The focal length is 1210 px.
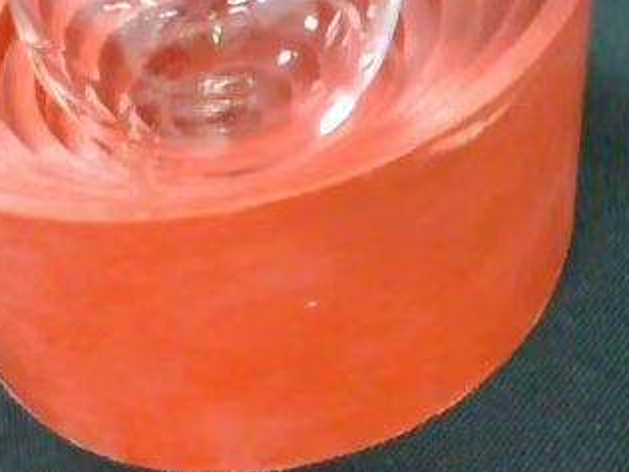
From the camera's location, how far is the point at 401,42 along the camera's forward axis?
151 mm

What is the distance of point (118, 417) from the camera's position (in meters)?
0.15

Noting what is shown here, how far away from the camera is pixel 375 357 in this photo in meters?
0.14

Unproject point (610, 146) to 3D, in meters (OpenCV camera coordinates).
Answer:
(0.045, -0.014, 0.186)

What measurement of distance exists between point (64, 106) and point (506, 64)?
58 mm

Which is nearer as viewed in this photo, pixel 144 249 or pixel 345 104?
pixel 144 249

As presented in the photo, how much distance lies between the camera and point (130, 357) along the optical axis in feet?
0.45

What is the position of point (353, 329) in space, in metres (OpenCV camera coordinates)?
(0.004, 0.010, 0.136)

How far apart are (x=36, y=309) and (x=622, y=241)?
0.277 ft

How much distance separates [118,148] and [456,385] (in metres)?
0.05

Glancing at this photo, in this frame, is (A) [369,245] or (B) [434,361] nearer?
(A) [369,245]

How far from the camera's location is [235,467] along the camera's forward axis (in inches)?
6.01

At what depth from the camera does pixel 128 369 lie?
0.14 m

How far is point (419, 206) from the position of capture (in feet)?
0.41

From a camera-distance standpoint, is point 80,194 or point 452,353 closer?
point 80,194

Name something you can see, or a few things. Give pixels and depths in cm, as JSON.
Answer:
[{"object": "red ribbed stand", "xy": [217, 299], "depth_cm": 12.7}]

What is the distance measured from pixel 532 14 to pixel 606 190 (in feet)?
0.16

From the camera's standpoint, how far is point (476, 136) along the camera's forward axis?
12.5cm
